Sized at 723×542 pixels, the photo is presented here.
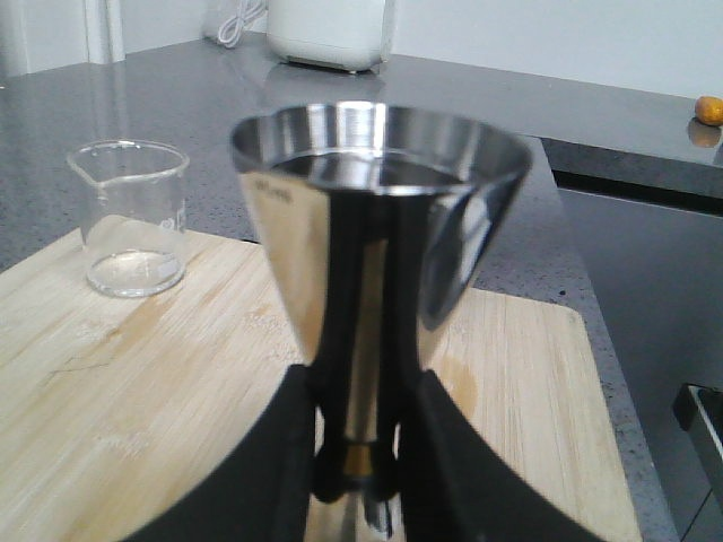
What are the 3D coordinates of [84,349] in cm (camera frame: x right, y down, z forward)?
(-11.1, 4.0, 22.4)

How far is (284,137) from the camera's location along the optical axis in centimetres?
10.3

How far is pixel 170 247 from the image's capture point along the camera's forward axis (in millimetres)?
271

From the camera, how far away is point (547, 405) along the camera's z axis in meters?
0.23

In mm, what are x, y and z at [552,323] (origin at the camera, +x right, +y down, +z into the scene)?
(97, 38, 283)

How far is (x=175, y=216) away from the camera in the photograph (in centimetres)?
26.3

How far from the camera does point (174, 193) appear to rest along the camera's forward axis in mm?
254

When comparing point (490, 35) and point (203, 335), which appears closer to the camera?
point (203, 335)

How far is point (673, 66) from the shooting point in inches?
44.03

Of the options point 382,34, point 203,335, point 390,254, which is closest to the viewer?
point 390,254

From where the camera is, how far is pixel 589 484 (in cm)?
19.3

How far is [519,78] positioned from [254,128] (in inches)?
44.63

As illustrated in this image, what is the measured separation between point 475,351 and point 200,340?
12.1 centimetres

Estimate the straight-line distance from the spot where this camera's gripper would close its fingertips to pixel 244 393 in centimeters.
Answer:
10.8

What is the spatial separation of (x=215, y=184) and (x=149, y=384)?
0.26 metres

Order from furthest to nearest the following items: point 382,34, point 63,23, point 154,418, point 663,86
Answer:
point 663,86 → point 382,34 → point 63,23 → point 154,418

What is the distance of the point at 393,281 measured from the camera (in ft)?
0.25

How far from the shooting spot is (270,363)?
9.03 inches

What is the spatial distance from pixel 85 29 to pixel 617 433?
0.81m

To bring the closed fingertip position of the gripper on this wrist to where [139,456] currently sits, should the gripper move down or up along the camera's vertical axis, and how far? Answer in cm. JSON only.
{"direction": "down", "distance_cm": 3.5}

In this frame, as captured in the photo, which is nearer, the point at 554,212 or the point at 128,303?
the point at 128,303

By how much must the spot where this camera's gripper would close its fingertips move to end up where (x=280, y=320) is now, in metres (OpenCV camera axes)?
(-0.037, 0.000, 0.140)

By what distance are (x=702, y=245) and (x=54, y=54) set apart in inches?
33.67

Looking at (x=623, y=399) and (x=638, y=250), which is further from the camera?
(x=638, y=250)

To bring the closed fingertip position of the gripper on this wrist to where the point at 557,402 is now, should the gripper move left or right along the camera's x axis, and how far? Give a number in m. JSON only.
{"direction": "right", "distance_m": 0.080}

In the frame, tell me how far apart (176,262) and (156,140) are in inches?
11.09

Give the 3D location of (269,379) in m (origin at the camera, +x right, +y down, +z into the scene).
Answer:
(-0.036, 0.052, 0.220)
